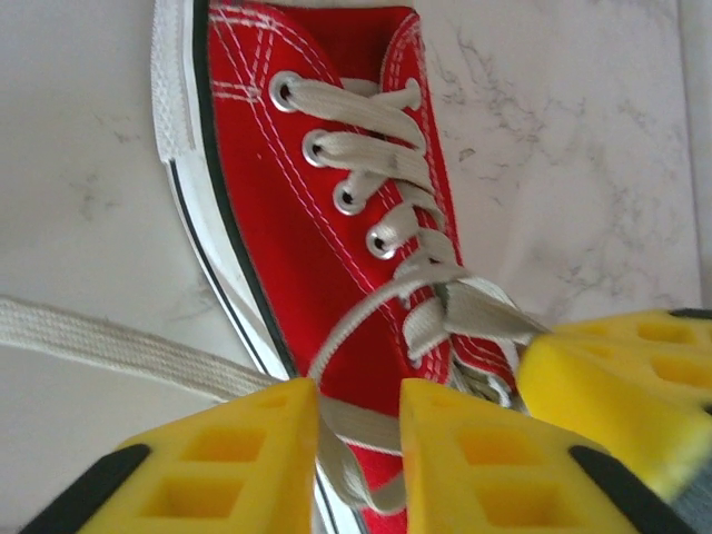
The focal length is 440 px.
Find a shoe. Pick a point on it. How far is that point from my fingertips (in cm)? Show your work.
Where the fingertips would meet: pixel (358, 401), depth ≈ 9.5 cm
Shoe: pixel (297, 141), depth ≈ 11.2 cm
Ahead = object depth − fingertip depth = 11.2 − 9.5 = 1.7 cm
Right of the fingertips ≈ -1.6 cm
Down from the fingertips ≈ -6.2 cm
Distance = √(ahead² + right² + down²) = √(1.7² + (-1.6)² + (-6.2)²) = 6.6 cm
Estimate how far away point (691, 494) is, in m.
0.070
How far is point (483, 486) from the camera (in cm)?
5.7
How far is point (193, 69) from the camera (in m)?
0.104
